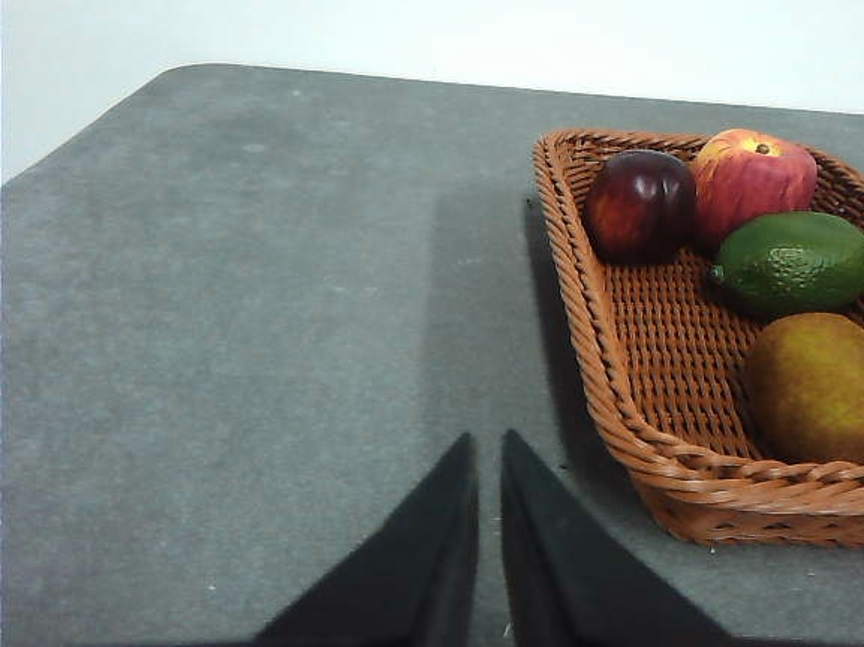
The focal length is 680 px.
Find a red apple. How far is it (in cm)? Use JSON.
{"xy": [750, 174], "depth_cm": 37.0}
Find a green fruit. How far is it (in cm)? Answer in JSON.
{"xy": [786, 264], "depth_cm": 33.1}
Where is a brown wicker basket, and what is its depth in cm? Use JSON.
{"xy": [661, 351], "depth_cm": 32.8}
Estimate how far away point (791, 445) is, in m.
0.256
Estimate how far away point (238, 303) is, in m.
0.346
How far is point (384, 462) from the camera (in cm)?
26.7
